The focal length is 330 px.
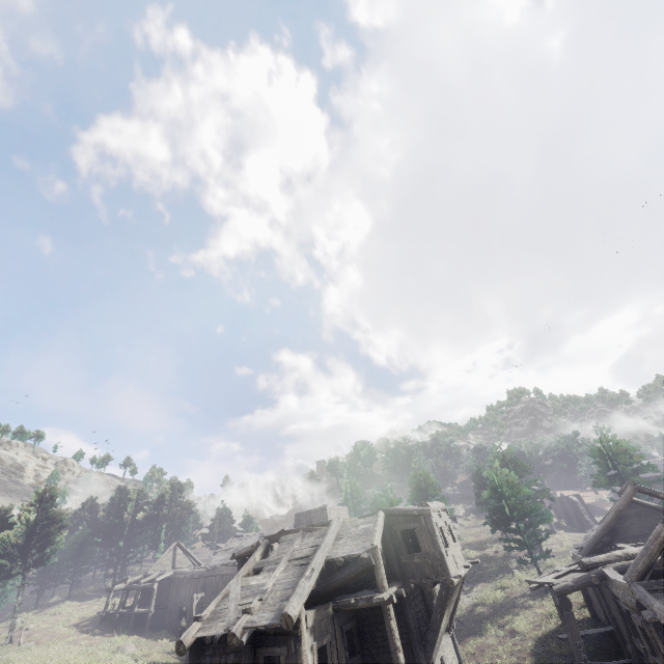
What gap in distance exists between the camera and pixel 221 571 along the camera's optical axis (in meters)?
37.1

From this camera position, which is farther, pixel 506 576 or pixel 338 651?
pixel 506 576

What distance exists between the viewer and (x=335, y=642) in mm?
13234

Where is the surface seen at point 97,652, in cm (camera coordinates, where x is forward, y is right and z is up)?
(2248, -1591, -2168)

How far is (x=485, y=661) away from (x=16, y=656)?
2944 centimetres

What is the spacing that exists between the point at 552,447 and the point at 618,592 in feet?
245

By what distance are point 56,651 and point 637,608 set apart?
3225cm

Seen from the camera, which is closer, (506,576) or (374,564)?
(374,564)

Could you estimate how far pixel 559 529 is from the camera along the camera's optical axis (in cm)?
4644

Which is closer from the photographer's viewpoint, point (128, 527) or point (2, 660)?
point (2, 660)

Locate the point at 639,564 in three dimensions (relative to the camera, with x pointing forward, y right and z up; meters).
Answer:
(11.88, 11.01, -8.34)

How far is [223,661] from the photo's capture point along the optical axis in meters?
12.5

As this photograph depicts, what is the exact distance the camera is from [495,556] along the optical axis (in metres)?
39.2

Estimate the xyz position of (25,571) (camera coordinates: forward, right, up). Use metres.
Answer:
(34.75, -32.09, -25.03)

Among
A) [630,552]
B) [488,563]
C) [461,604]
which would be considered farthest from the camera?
[488,563]

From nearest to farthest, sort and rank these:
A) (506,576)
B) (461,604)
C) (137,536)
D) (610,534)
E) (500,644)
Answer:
(610,534) < (500,644) < (461,604) < (506,576) < (137,536)

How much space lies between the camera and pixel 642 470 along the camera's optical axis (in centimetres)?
3186

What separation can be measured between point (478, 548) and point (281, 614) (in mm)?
42720

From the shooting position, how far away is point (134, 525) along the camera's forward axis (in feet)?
181

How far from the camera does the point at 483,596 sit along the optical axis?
26.7 m

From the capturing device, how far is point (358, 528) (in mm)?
16000

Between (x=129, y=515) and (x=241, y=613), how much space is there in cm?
5619

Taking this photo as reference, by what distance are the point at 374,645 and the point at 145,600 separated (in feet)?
125
